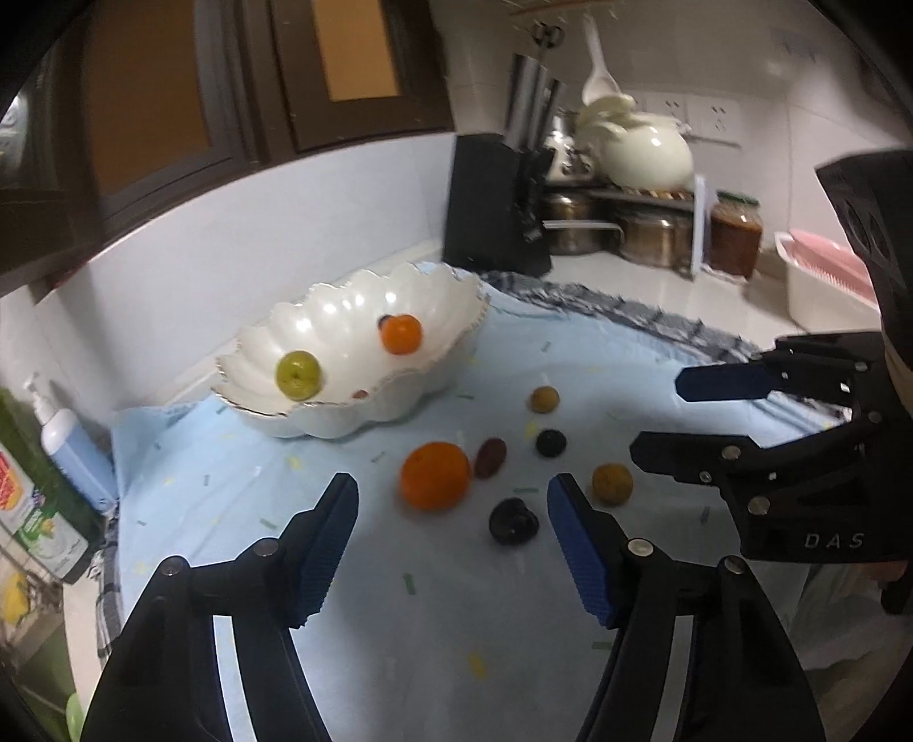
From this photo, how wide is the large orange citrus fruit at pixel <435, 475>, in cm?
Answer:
Looks like 4.5 cm.
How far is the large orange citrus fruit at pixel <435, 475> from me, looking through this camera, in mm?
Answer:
The large orange citrus fruit at pixel <435, 475> sits about 205 mm away.
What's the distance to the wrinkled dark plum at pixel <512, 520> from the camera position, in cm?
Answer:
Somewhere near 18.4 cm.
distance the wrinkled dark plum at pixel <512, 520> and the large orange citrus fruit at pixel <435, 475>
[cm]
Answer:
Close to 5.3 cm.
